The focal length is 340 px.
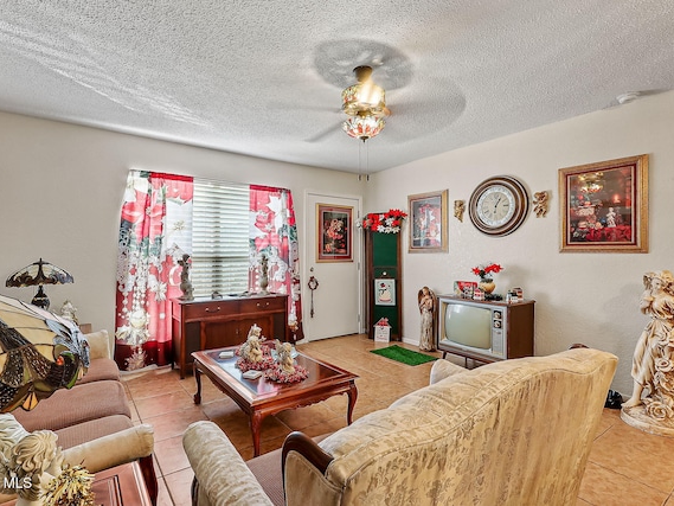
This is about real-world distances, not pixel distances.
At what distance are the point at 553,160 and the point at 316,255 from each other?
306cm

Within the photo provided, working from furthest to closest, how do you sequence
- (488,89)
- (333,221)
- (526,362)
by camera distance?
(333,221) → (488,89) → (526,362)

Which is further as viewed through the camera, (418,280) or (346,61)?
(418,280)

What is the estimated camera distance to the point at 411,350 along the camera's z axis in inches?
177

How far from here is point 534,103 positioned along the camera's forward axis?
2.95 m

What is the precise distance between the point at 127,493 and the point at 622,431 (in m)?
3.10

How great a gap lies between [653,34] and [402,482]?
8.94 ft

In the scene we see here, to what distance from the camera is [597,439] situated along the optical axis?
2409 mm

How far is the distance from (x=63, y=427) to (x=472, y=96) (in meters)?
3.41

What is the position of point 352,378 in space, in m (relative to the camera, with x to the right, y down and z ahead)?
(0.10, 0.86, 2.36)

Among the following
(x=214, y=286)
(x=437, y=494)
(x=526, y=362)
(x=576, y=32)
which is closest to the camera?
(x=437, y=494)

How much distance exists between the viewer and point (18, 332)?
1.68ft

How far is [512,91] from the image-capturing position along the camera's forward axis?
107 inches

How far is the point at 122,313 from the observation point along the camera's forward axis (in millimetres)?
3506

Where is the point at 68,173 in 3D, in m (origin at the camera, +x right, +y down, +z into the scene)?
(-2.61, -0.77, 3.27)

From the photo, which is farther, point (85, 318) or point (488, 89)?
point (85, 318)

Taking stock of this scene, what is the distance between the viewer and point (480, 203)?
4042 mm

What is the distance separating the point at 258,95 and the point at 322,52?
79 centimetres

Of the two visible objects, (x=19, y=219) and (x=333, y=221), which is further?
(x=333, y=221)

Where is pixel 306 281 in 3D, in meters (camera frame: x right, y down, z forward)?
(-0.45, 0.41, 4.93)

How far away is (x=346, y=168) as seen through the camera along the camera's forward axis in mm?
5162

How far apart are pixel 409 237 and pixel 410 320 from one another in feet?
3.84

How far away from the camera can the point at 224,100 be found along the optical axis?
9.10 feet
